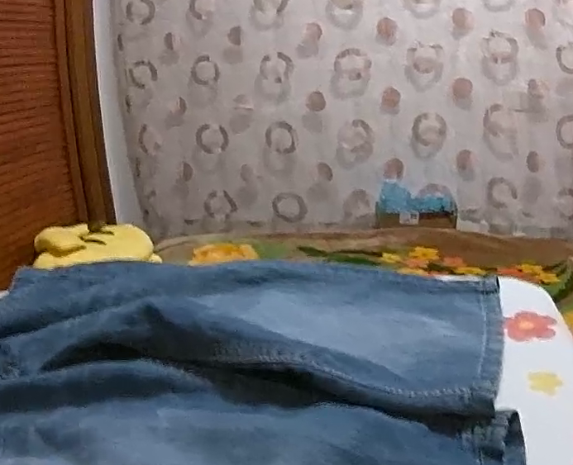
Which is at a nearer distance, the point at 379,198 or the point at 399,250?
the point at 399,250

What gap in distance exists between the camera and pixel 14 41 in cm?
112.2

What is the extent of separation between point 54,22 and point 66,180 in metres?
0.47

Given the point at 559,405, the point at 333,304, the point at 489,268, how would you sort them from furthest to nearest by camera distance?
1. the point at 489,268
2. the point at 333,304
3. the point at 559,405

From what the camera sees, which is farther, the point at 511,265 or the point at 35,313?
the point at 511,265

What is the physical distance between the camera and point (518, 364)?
30.2cm

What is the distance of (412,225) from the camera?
187.7 cm

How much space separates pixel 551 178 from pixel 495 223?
0.31m

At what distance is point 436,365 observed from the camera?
11.73 inches

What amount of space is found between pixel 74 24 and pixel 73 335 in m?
1.33

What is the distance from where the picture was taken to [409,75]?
197.9 centimetres

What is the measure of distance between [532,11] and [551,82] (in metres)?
0.31

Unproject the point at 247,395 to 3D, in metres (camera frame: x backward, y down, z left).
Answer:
(-0.272, 0.089, 0.023)

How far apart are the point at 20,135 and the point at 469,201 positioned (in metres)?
1.67

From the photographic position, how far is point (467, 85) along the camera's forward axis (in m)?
1.92

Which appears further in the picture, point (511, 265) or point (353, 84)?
point (353, 84)

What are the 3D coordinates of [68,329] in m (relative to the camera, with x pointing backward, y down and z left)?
(-0.371, 0.068, 0.174)

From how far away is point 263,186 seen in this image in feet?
7.33

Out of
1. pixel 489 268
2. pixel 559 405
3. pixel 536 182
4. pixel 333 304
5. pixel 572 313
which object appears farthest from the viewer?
pixel 536 182

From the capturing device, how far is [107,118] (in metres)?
2.35

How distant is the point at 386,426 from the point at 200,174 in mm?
2141

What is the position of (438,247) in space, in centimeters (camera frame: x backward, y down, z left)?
(-135.8, 3.4, -41.5)

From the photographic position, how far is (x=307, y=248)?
4.730 ft
